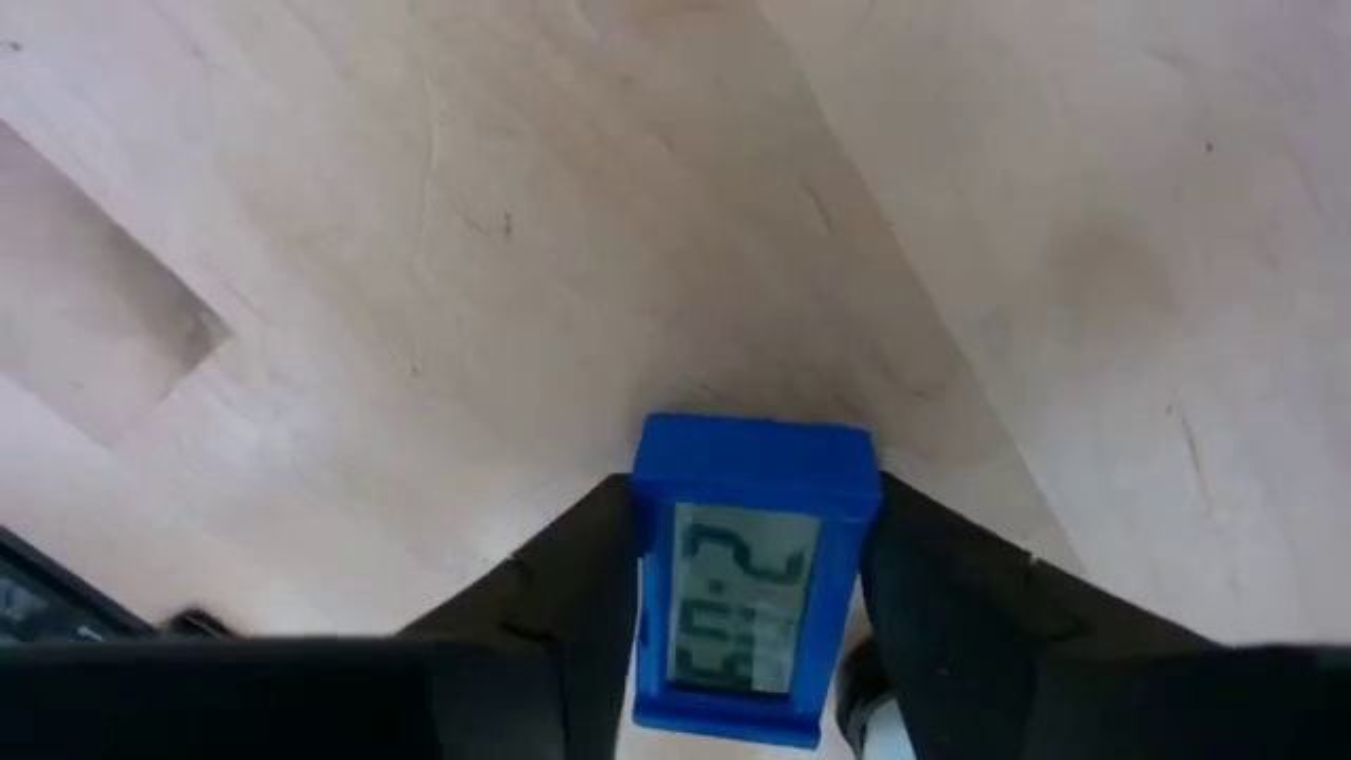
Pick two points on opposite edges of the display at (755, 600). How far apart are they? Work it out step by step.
Physical span ≈ 2.0 cm
Opposite edges: (673, 594), (805, 605)
Apparent span = sqrt((805 - 673)^2 + (605 - 594)^2) = 132 px
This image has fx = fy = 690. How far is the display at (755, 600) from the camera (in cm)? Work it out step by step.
Distance = focal length * physical span / apparent span = 690 * 2.0 / 132 = 10.5 cm
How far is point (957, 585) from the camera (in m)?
0.072
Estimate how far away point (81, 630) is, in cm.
15.6
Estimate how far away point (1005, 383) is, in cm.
9.7
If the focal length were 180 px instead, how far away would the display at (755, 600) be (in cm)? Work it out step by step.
Distance = focal length * physical span / apparent span = 180 * 2.0 / 132 = 2.7 cm
